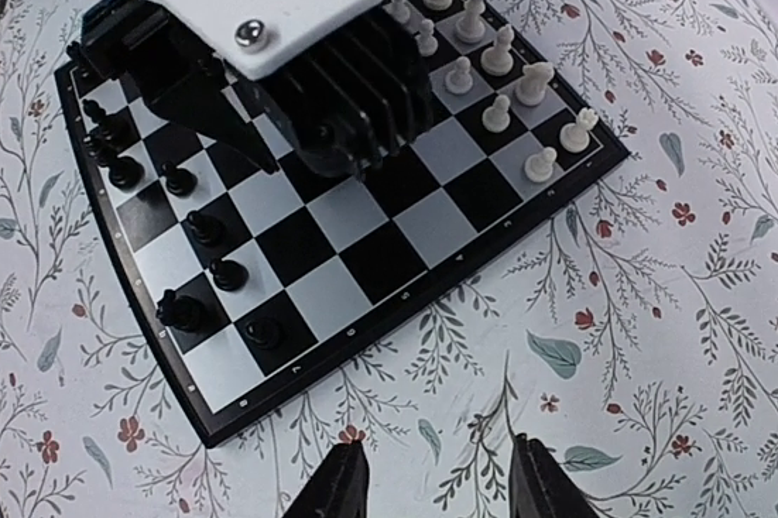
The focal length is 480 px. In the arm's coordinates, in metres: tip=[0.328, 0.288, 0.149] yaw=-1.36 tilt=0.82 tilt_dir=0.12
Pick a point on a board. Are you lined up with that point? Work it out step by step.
Board: at (345, 257)
Spot straight below the gripper: (409, 425)
Error right in the picture: about -0.032 m
Error up in the picture: about 0.081 m
Picture right, in the arm's axes = (cos(yaw), sin(yaw)) = (cos(-1.36), sin(-1.36)) = (0.209, -0.978)
Picture up, in the arm's axes = (-sin(yaw), cos(yaw)) = (0.978, 0.209)
Move = error right * picture right + error up * picture up = -0.032 * (0.209, -0.978) + 0.081 * (0.978, 0.209) = (0.073, 0.048) m
Goal = tip + move = (0.328, 0.288) + (0.073, 0.048) = (0.401, 0.336) m
Distance to move = sqrt(0.073^2 + 0.048^2) = 0.087 m
Lined up (within 0.02 m)? 0.087 >= 0.02, so no
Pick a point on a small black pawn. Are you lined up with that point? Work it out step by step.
Small black pawn: at (206, 229)
Spot straight below the gripper: (409, 425)
Error right in the picture: about -0.104 m
Error up in the picture: about 0.093 m
Picture right, in the arm's axes = (cos(yaw), sin(yaw)) = (cos(-1.36), sin(-1.36)) = (0.209, -0.978)
Picture up, in the arm's axes = (-sin(yaw), cos(yaw)) = (0.978, 0.209)
Move = error right * picture right + error up * picture up = -0.104 * (0.209, -0.978) + 0.093 * (0.978, 0.209) = (0.069, 0.121) m
Goal = tip + move = (0.328, 0.288) + (0.069, 0.121) = (0.397, 0.409) m
Distance to move = sqrt(0.069^2 + 0.121^2) = 0.139 m
Lined up (within 0.02 m)? 0.139 >= 0.02, so no
